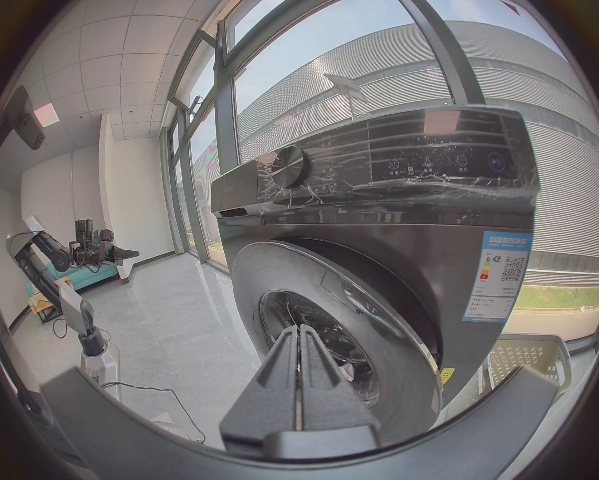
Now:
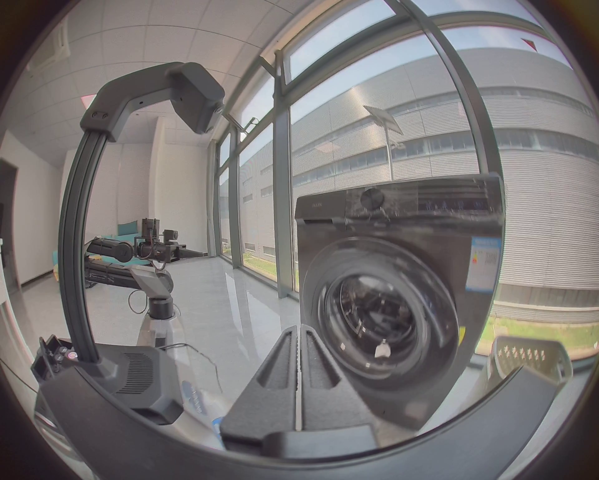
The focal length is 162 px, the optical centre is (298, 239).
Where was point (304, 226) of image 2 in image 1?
[224, 221]
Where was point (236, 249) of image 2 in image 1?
[200, 243]
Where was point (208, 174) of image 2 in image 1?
[163, 165]
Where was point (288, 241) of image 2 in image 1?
hidden
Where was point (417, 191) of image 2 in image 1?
[369, 141]
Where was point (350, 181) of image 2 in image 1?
hidden
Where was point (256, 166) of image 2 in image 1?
[206, 150]
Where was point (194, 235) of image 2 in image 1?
[158, 233]
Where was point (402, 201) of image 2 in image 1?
[341, 165]
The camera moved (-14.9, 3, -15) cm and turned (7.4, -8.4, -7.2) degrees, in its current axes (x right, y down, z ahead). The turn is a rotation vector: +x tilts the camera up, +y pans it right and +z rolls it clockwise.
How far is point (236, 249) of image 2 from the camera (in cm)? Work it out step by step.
Match in image 1: (200, 243)
Lens distortion: too large to triangulate
Depth ≈ 266.5 cm
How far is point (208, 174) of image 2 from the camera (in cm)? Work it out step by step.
Match in image 1: (163, 165)
Lens distortion: too large to triangulate
Depth ≈ 348.7 cm
